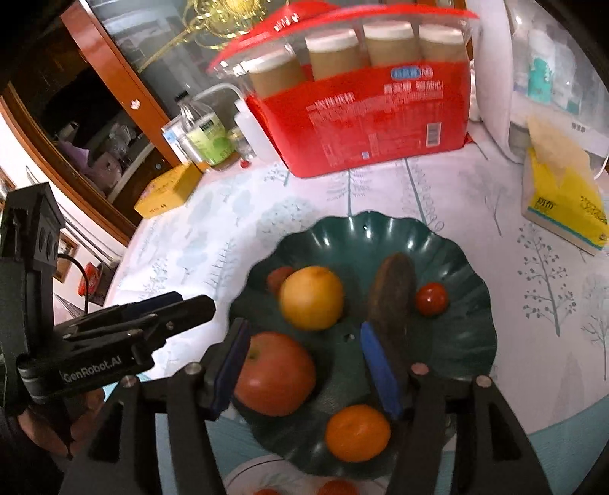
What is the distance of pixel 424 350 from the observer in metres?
0.161

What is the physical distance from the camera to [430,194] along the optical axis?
0.242m

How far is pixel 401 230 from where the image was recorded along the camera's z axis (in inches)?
8.22

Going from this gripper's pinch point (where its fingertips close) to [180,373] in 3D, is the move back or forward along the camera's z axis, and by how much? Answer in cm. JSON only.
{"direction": "back", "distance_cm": 5.8}

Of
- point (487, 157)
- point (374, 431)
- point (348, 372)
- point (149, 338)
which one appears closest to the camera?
point (149, 338)

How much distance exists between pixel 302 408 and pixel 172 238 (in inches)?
14.64

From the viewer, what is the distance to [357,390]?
0.165 meters

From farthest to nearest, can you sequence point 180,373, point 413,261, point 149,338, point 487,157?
point 487,157
point 413,261
point 149,338
point 180,373

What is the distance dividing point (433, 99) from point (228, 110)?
371mm

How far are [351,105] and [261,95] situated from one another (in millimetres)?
100

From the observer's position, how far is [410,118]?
0.724ft

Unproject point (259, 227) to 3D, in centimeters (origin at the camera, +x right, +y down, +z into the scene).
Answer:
(-6.3, -4.6, 31.0)

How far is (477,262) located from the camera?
0.183m

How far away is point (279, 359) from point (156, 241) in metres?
0.409

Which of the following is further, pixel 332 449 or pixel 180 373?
pixel 332 449

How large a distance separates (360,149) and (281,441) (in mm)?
332

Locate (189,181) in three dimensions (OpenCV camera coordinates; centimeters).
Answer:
(-25.7, -17.9, 44.8)

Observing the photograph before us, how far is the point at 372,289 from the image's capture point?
0.179 m

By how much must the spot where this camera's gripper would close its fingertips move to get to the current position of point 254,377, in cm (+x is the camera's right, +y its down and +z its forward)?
(-3.6, 4.4, 1.5)

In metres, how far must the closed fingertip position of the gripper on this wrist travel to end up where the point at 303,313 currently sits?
0.052

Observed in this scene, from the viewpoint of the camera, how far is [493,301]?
160mm

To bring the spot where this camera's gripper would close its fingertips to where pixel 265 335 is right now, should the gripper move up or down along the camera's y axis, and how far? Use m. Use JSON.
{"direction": "down", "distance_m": 0.020}

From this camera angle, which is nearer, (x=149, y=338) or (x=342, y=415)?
(x=149, y=338)

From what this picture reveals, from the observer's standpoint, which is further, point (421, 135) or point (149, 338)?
point (421, 135)

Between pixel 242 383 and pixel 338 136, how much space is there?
276 millimetres

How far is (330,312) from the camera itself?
18.0cm

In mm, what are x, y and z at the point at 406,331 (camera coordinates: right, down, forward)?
(77, 53, 160)
